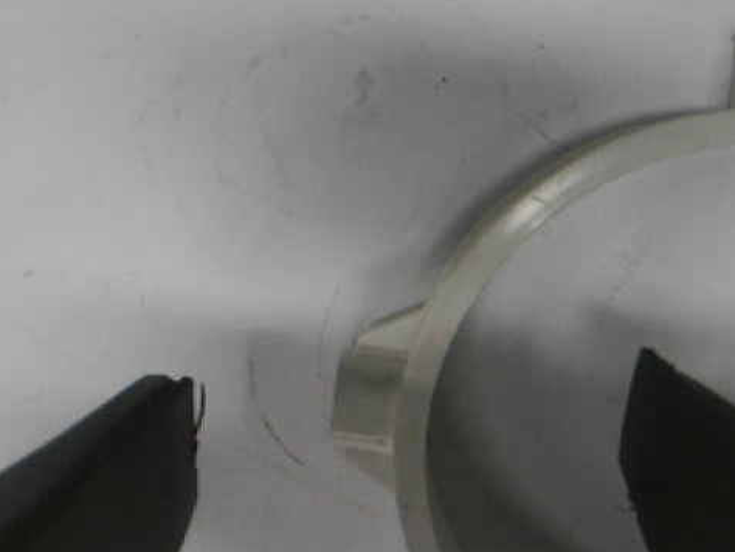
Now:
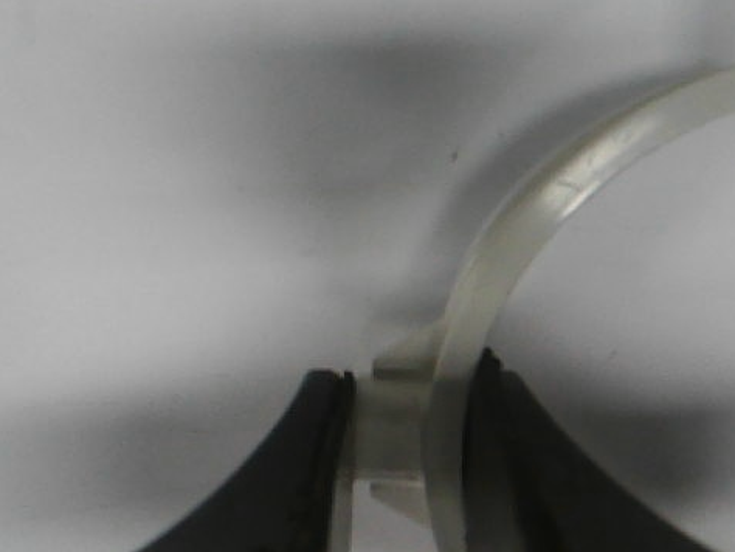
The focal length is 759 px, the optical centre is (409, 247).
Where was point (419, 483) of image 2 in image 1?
moved
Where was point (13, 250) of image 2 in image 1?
out of view
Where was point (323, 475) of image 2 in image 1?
on the gripper
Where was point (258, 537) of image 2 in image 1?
on the gripper
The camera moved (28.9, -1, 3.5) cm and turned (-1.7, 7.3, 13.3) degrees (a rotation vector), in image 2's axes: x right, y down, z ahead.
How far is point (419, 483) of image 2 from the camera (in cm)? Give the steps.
Match in image 1: it moved, so can't triangulate
Depth by eye ≈ 12.9 cm
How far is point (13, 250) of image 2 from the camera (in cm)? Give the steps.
Match in image 1: out of view, so can't triangulate
Depth by eye ≈ 14.1 cm
